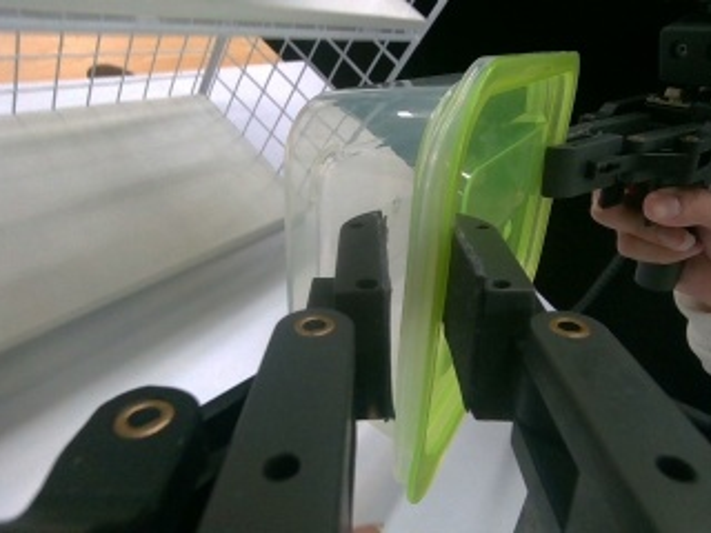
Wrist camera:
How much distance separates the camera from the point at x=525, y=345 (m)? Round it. 0.08 m
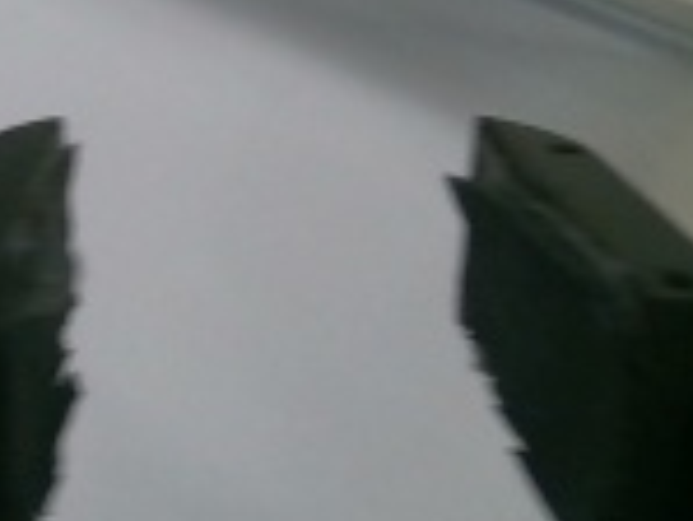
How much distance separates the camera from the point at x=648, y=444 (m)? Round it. 0.08 m
